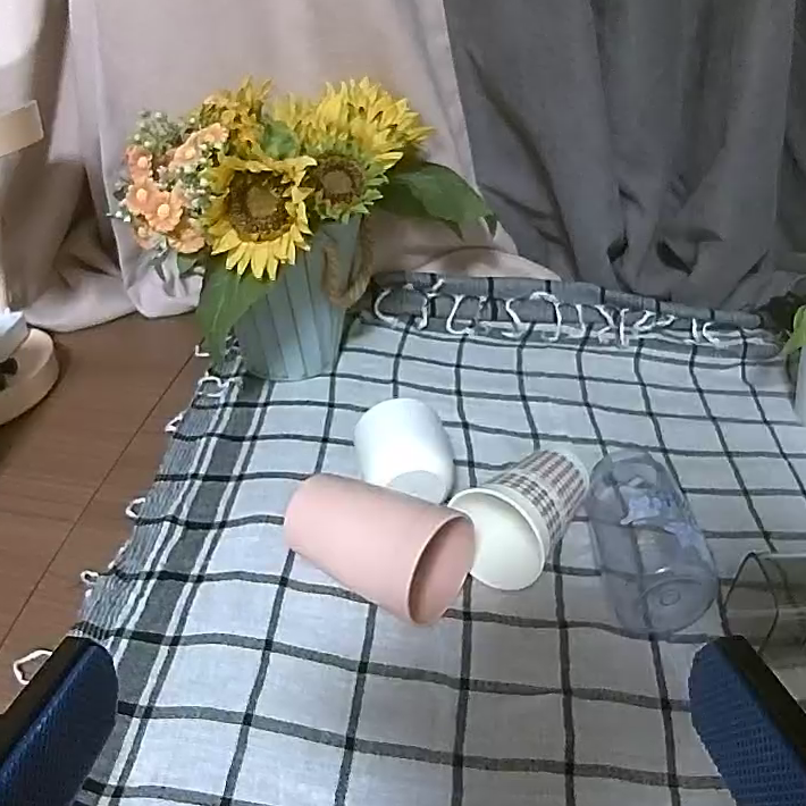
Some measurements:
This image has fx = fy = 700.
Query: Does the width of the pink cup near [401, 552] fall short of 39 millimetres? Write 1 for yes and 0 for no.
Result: 0
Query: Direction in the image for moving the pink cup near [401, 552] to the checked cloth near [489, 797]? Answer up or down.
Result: Down.
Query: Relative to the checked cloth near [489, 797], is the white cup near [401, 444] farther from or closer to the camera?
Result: Farther.
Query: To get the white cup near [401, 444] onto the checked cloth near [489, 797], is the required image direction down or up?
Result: Down.
